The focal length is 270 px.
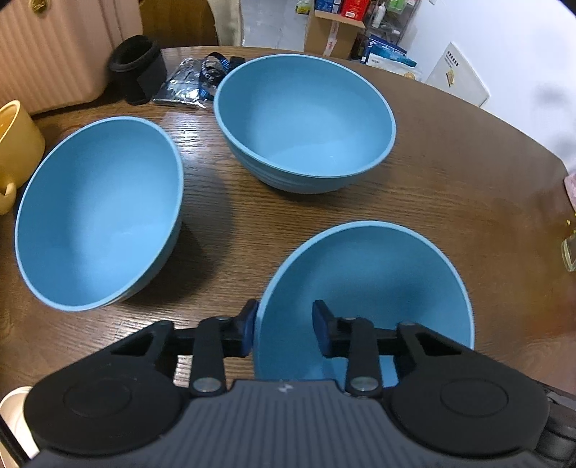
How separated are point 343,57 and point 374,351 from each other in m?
1.867

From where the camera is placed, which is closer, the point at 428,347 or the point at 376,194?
the point at 428,347

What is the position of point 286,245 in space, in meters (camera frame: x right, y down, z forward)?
(-0.001, 0.004, 0.225)

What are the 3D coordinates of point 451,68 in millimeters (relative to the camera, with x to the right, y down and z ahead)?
(763, -800, 881)

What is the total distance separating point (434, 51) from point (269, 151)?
4.653ft

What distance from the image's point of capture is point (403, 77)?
34.7 centimetres

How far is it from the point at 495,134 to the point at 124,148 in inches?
21.65

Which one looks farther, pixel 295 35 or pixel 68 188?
pixel 295 35

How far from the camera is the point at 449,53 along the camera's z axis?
2.869 ft

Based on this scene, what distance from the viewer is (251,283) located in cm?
21.1

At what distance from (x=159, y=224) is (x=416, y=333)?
19.7 cm

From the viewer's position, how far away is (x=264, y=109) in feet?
0.789

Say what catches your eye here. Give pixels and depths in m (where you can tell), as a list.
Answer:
- blue lanyard (207, 74): 0.259 m
- brown wooden table (450, 173): 0.286 m
- black cylinder (135, 68): 0.210 m
- yellow mug (14, 144)

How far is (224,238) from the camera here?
0.219m

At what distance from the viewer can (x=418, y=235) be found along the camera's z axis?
15.9 cm

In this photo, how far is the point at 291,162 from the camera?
251 mm

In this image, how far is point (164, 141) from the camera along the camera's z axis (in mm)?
165
